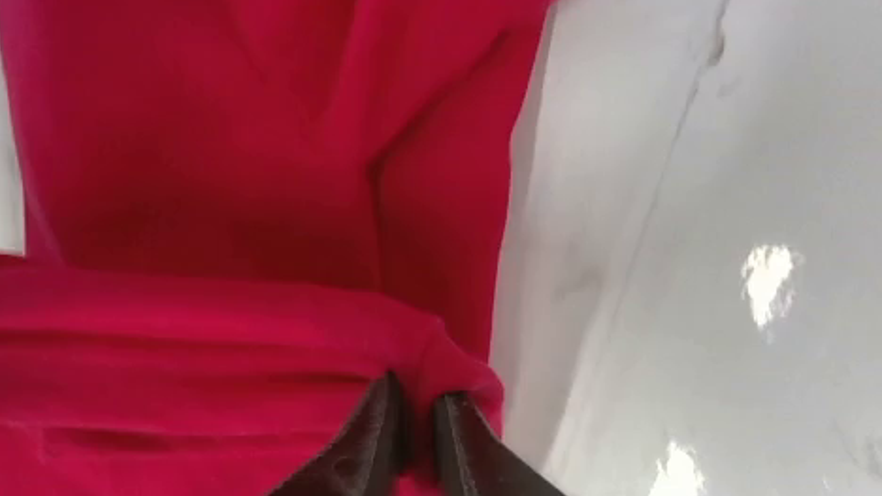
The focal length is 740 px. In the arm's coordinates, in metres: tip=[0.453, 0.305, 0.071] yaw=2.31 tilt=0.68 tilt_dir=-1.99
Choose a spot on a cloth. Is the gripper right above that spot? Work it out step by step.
Cloth: at (268, 42)
Going straight down, the gripper lands at: (423, 389)
Gap right in the image: about -0.048 m
Gap up in the image: about 0.072 m
Image right, in the arm's axes = (cos(yaw), sin(yaw)) = (cos(2.31), sin(2.31)) = (-0.674, 0.739)
Image up, in the arm's axes = (-sin(yaw), cos(yaw)) = (-0.739, -0.674)
Move = gap right * image right + gap up * image up = -0.048 * (-0.674, 0.739) + 0.072 * (-0.739, -0.674) = (-0.021, -0.084) m
Goal = tip + move = (0.453, 0.305) + (-0.021, -0.084) = (0.432, 0.221) m
Distance to move = sqrt((-0.021)^2 + (-0.084)^2) = 0.087 m
Lined up (within 0.02 m)? 0.087 >= 0.02, so no
